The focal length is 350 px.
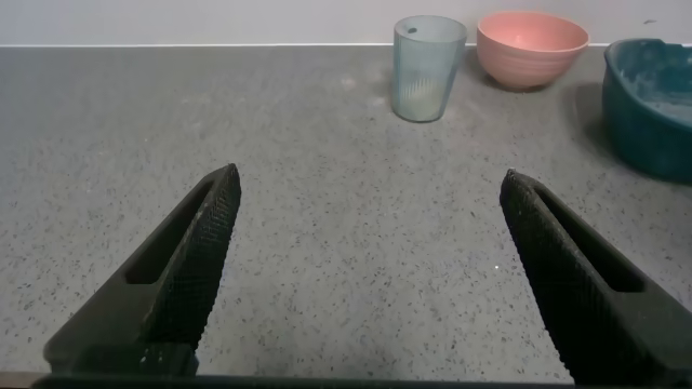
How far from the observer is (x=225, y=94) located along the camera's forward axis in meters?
0.519

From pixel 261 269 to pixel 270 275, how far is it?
0.035 feet

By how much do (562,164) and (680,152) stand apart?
3.79 inches

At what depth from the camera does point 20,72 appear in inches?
22.78

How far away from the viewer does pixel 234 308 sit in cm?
27.8

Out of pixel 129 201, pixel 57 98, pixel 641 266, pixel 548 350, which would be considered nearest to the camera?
pixel 548 350

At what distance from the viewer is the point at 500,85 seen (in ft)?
1.706

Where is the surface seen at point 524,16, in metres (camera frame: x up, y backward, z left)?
(0.270, -0.530, -0.284)

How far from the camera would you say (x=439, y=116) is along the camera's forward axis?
45.7cm

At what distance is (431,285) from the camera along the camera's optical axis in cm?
29.0

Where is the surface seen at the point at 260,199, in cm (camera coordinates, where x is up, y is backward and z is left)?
(-0.6, -36.4, 8.2)

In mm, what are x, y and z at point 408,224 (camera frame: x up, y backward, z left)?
(-30, -337, -66)

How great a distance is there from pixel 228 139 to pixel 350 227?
20.7 centimetres

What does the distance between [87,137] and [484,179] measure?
49.3 cm

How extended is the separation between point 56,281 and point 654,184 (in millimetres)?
590

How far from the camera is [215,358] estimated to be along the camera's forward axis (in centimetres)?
25.1

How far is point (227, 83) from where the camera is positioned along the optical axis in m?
0.540

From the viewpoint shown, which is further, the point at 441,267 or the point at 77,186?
the point at 77,186

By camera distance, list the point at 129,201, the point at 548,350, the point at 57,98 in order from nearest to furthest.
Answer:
1. the point at 548,350
2. the point at 129,201
3. the point at 57,98

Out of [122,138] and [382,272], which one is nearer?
[382,272]

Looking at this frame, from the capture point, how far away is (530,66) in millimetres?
452

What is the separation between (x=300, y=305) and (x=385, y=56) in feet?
1.526

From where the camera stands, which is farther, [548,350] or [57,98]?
[57,98]
